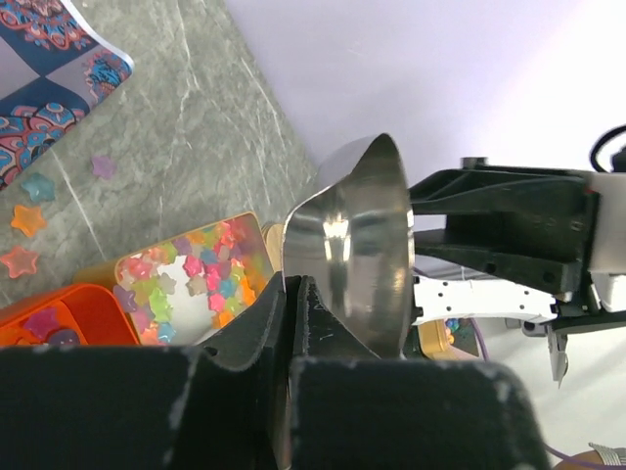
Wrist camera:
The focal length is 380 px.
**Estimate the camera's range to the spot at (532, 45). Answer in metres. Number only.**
0.569

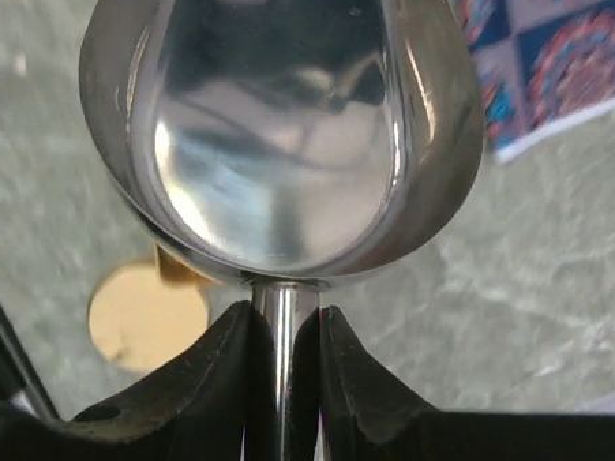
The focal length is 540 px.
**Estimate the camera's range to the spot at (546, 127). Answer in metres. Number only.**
0.419

